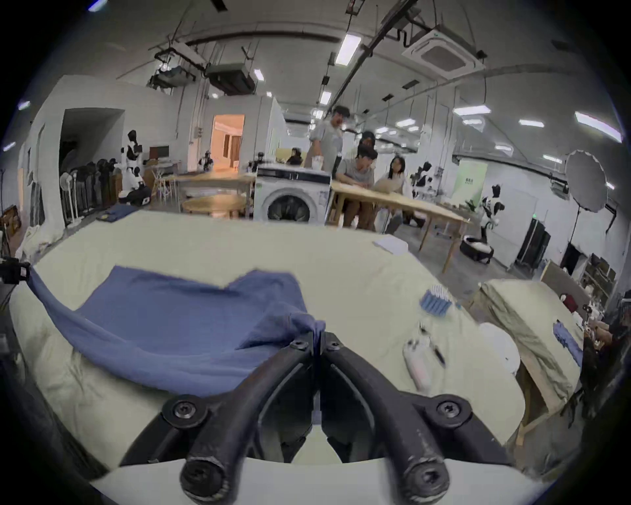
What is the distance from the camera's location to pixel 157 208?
8.559 ft

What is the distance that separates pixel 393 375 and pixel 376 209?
2098 mm

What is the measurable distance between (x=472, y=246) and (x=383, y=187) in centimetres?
244.5

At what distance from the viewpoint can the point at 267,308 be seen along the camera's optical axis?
15.76 inches

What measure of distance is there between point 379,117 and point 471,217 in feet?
23.25

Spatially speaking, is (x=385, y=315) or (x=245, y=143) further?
(x=245, y=143)

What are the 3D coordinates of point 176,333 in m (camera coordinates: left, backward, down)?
(0.286, -0.292, 0.167)

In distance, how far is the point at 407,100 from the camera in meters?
5.08

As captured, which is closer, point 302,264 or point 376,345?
point 376,345

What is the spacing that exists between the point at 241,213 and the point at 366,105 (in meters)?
9.00

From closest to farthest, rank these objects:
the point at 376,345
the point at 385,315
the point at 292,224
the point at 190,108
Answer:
the point at 376,345 < the point at 385,315 < the point at 292,224 < the point at 190,108

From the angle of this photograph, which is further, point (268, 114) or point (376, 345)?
point (268, 114)

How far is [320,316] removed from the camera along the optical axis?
431 millimetres

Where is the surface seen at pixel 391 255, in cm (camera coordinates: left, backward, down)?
(-35.6, -82.8, 1.5)

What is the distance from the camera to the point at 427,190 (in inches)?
139.07

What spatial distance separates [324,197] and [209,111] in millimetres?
6247

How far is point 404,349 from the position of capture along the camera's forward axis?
354 mm

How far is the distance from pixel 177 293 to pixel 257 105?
6551 millimetres

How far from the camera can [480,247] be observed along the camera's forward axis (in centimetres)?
259.2

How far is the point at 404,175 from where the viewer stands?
2270 mm

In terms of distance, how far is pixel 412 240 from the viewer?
119.93 inches

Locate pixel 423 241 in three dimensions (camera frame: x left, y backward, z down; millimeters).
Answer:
(-1608, -2479, -171)

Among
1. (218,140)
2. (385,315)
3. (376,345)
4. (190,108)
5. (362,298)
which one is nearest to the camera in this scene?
(376,345)
